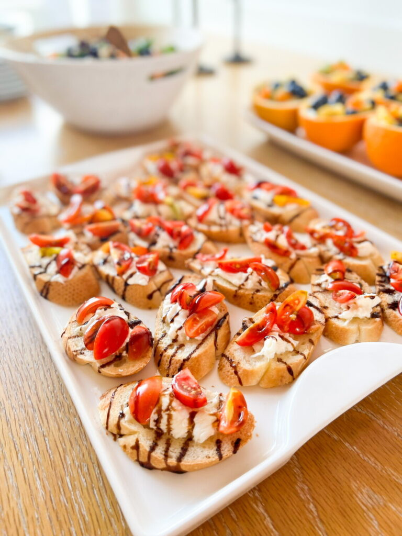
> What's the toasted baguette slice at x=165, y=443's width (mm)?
47 mm.
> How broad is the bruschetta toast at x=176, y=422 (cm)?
5.5 cm.
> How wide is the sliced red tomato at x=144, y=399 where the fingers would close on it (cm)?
1.5 cm.
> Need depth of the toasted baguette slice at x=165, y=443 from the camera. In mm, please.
353 mm.
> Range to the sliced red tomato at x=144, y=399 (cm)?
36.0 cm.
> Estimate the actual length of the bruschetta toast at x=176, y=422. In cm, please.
8.2 cm.
